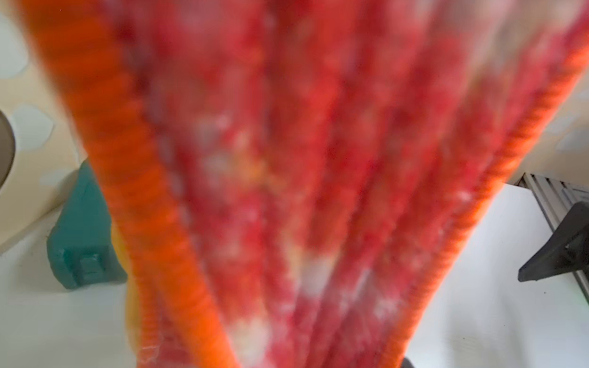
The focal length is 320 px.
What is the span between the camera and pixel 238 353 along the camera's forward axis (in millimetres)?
71

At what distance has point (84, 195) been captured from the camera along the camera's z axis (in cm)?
38.4

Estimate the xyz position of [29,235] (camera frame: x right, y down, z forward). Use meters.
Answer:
(-0.318, 0.060, 0.412)

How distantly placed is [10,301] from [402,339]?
418mm

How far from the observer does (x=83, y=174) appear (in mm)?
414

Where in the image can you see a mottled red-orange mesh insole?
(313, 159)

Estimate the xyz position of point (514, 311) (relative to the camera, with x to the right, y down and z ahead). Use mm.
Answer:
(272, 148, 361)

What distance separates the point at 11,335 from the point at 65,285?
0.175 feet

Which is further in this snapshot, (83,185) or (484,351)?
(83,185)

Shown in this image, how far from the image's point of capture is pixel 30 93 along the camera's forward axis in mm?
415

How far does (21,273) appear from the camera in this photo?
37.0 centimetres

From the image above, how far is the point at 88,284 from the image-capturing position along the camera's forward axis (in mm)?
356

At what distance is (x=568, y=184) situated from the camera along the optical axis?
0.605 m

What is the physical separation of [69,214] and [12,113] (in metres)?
0.144

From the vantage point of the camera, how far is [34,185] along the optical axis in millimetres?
439

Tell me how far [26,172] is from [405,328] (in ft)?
1.663
